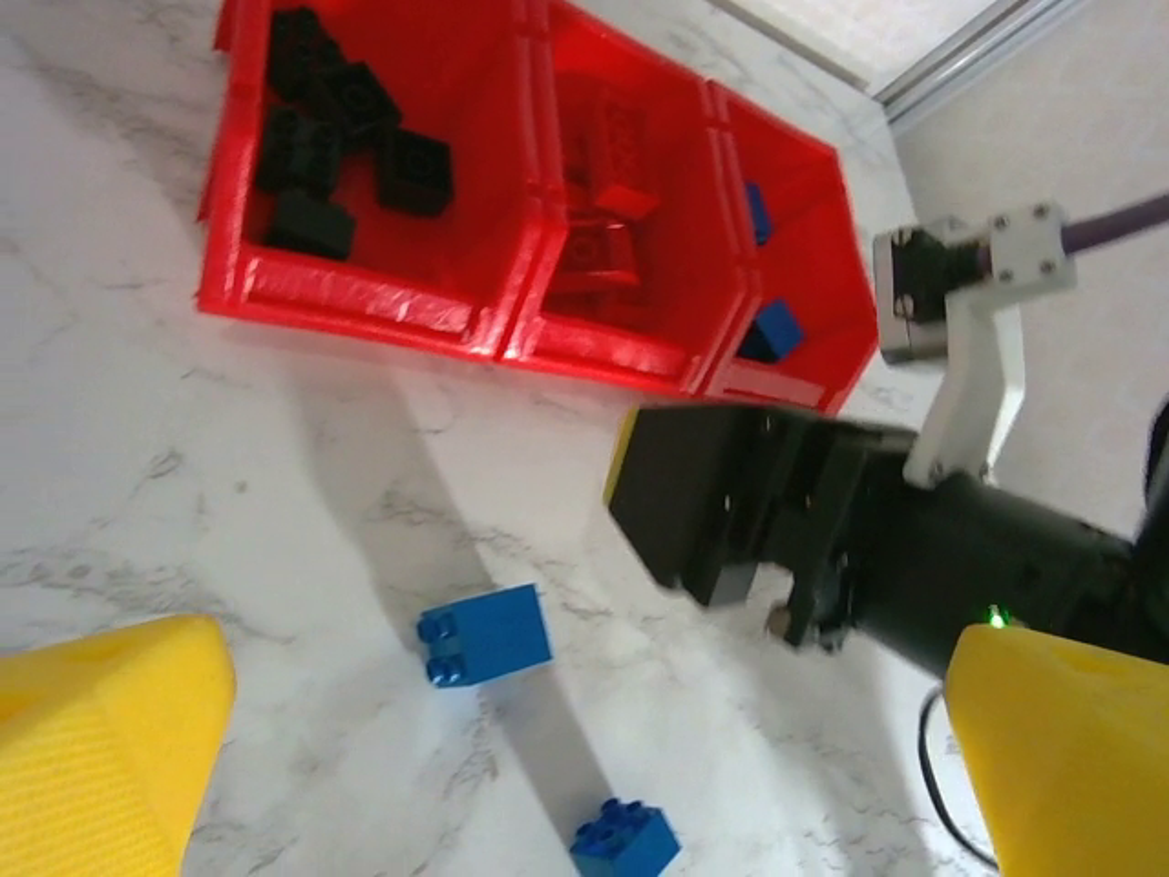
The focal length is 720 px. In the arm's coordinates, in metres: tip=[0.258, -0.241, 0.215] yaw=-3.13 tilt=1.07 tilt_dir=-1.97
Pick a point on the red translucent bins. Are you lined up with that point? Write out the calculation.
Red translucent bins: pixel (347, 302)
Spot straight below the gripper: (242, 708)
Error right in the picture: about 0.002 m
Error up in the picture: about 0.149 m
Picture right, in the arm's axes = (cos(yaw), sin(yaw)) = (cos(-3.13), sin(-3.13)) = (-1.000, -0.012)
Picture up, in the arm's axes = (-sin(yaw), cos(yaw)) = (0.012, -1.000)
Move = error right * picture right + error up * picture up = 0.002 * (-1.000, -0.012) + 0.149 * (0.012, -1.000) = (0.000, -0.149) m
Goal = tip + move = (0.258, -0.241) + (0.000, -0.149) = (0.258, -0.390) m
Length of the move = sqrt(0.000^2 + (-0.149)^2) = 0.149 m
Lined up (within 0.02 m)? 0.149 >= 0.02, so no
